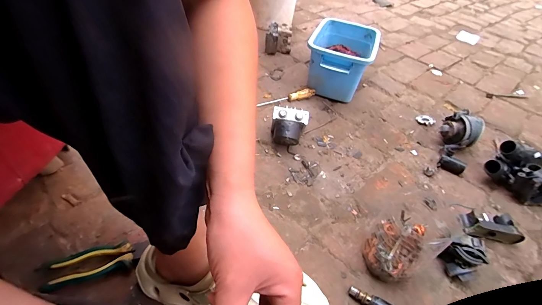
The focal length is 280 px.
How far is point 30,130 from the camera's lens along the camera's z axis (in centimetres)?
46.8

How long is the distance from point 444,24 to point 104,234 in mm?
1940

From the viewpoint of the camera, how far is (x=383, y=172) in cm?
69.4

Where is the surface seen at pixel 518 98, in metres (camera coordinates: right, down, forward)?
(0.892, -0.193, 1.019)

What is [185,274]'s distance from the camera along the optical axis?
340 mm

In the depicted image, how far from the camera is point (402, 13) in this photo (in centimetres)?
170.5

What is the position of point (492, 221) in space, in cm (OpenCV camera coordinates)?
(46.5, 14.5, 59.6)

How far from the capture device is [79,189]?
564 millimetres

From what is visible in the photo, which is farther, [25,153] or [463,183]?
[463,183]

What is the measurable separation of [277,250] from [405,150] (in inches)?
26.12

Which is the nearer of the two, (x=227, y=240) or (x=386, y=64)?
(x=227, y=240)

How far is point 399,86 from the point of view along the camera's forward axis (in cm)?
103.6

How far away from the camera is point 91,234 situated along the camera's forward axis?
50.2cm

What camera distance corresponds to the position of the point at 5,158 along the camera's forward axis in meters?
0.441

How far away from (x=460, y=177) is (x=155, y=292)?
720 millimetres

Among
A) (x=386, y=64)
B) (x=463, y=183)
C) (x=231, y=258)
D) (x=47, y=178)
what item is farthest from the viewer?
(x=386, y=64)

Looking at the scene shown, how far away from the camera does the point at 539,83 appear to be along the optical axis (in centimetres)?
113.0

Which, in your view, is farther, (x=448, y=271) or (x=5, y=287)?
(x=448, y=271)

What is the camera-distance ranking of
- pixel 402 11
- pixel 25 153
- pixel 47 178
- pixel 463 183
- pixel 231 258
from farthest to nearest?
1. pixel 402 11
2. pixel 463 183
3. pixel 47 178
4. pixel 25 153
5. pixel 231 258

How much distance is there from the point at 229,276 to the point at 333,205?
1.489 feet

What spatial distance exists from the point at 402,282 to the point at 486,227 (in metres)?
0.222

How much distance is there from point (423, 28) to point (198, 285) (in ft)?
5.545

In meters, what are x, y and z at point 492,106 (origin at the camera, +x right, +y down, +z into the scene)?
(0.765, -0.159, 0.978)
